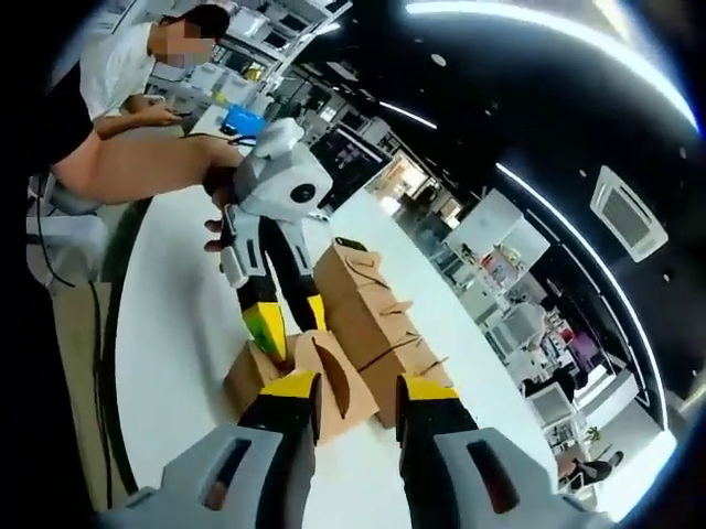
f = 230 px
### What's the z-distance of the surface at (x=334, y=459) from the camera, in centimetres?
approx. 19.1 cm

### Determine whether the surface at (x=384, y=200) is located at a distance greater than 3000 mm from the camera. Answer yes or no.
yes

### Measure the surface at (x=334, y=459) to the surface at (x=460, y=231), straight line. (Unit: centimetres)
approx. 520.8 cm

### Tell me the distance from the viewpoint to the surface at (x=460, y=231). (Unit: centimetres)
approx. 476.7 cm

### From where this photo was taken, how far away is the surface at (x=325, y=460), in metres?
approx. 0.185 m

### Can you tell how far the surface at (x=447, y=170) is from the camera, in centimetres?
approx. 455.1 cm

